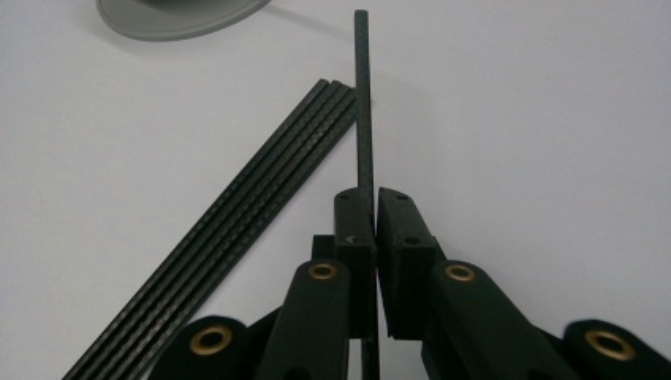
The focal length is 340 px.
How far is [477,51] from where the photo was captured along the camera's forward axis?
0.665 feet

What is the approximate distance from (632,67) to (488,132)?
0.091 meters

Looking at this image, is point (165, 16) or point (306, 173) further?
point (165, 16)

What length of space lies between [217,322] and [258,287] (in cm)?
9.3

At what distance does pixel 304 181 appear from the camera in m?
0.172

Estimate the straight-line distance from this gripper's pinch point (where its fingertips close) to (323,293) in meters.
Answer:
0.050

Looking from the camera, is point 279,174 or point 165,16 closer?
point 279,174

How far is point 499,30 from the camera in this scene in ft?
0.685

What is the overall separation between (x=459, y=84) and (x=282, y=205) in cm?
11.9

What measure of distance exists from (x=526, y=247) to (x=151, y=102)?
0.727 ft

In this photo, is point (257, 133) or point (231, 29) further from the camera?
point (231, 29)

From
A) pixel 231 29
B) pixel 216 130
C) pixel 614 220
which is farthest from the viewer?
pixel 231 29

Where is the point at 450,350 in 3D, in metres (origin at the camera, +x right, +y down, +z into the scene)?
(0.021, 0.029, 0.063)

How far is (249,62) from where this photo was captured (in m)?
0.220

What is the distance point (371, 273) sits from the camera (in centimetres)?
7.8

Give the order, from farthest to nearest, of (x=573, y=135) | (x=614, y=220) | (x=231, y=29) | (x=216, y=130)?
1. (x=231, y=29)
2. (x=216, y=130)
3. (x=573, y=135)
4. (x=614, y=220)

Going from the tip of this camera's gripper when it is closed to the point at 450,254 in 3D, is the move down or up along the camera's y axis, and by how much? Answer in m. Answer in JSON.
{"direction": "down", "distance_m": 0.019}

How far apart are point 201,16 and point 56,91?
0.109m

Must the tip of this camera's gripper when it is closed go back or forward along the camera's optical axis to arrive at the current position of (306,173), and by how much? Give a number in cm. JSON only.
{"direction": "forward", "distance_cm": 5.9}

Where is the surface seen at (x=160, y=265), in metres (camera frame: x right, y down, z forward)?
(-0.080, 0.034, 0.158)

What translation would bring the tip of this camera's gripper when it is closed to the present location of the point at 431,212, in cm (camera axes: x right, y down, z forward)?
(3.5, 0.2, 4.5)

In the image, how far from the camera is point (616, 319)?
130 mm

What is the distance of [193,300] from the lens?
5.86 inches

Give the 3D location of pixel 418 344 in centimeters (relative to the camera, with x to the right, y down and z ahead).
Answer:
(3.2, 5.8, 13.0)

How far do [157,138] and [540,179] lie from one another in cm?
20.3

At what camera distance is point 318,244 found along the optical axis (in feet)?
0.292

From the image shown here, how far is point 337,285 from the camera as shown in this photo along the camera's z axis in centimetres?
6.8
